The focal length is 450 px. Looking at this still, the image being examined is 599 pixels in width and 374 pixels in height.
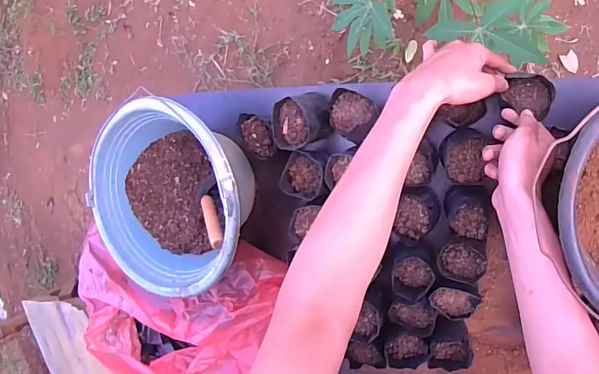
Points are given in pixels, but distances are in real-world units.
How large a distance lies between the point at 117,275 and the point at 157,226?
10.9cm

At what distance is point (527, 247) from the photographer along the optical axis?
379 mm

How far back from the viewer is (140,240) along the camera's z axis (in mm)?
635

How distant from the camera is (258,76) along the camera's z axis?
4.738 ft

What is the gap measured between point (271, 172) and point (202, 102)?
156 millimetres

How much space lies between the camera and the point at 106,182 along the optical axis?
624mm

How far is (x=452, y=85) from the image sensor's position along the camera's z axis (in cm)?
41.6

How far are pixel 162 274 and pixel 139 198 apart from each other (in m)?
0.12

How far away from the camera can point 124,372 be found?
694 mm

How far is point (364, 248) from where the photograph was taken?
36.9 centimetres

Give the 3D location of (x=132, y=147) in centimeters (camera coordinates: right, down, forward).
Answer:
(-25.5, -5.0, 63.2)

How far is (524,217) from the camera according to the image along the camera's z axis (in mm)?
386

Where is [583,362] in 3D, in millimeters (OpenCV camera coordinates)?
(243, 173, 324)

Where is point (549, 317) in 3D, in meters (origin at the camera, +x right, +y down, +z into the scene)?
(0.222, 0.130, 0.355)

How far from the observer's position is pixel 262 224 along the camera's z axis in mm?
674
